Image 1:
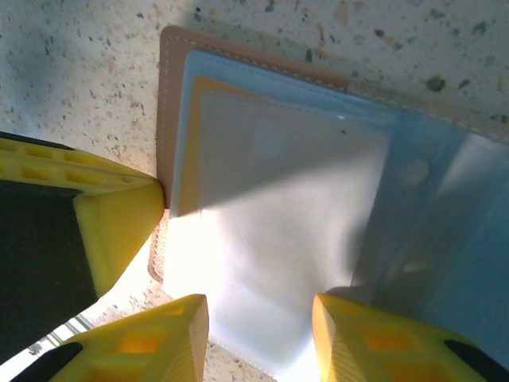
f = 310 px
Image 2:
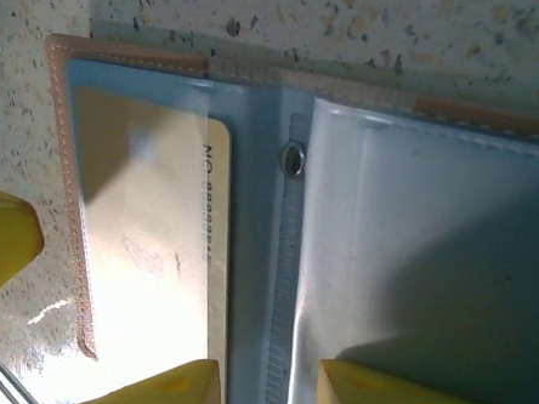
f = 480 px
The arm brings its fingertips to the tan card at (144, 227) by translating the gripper 2.9 cm left, 1.9 cm up and 2.9 cm forward.
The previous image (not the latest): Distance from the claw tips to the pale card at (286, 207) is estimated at 3.2 cm.
